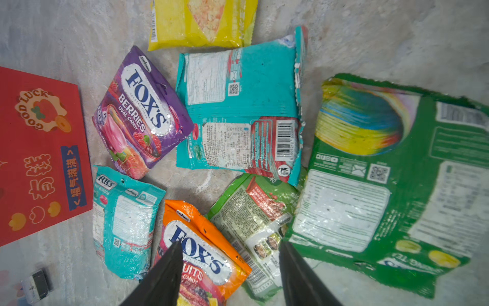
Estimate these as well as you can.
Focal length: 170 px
Q: If the camera may only move in a straight line, which of the orange packet at (216, 270) or the green snack packet at (391, 217) is the longer trip to bump? Answer in JSON.
A: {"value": "the orange packet"}
Q: If the orange packet at (216, 270) were turned to face the purple packet at (141, 119), would it be facing to the right or left in the photo? Answer in JSON.
A: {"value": "left"}
Q: Suppose the picture is reflected across a vertical line. Would the purple packet at (141, 119) then sit to the right or left of the green snack packet at (391, 217)? Answer in JSON.
A: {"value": "right"}
Q: If the green snack packet at (391, 217) were moved to the opposite side of the gripper, would it then be to the right of the gripper from the camera's view? Answer in JSON.
A: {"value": "no"}
Q: A laser rangefinder at the camera fires one pulse that strikes both the green snack packet at (391, 217) and the purple packet at (141, 119). Does the reflection off the green snack packet at (391, 217) come back earlier? Answer in JSON.
A: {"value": "yes"}
